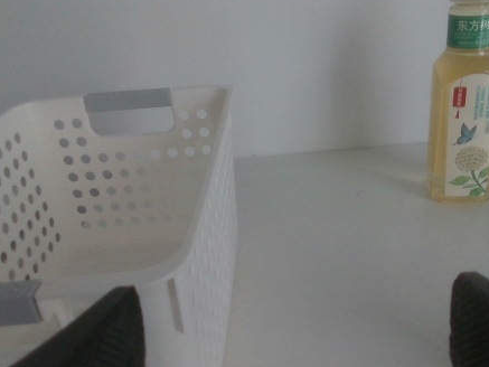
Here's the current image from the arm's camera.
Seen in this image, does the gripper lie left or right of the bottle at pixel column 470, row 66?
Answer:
left
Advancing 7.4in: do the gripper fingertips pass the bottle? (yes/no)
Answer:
No
